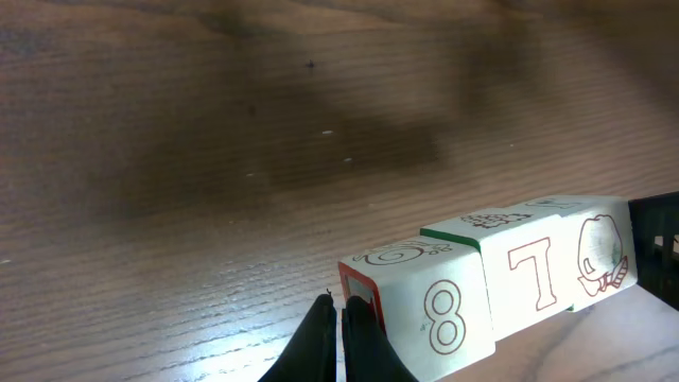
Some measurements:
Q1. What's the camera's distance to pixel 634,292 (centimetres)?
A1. 24

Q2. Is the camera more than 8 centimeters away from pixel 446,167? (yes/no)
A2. yes

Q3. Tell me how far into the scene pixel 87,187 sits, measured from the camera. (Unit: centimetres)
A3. 15

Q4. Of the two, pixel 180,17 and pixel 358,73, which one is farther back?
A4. pixel 358,73

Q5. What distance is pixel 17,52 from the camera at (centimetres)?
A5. 14

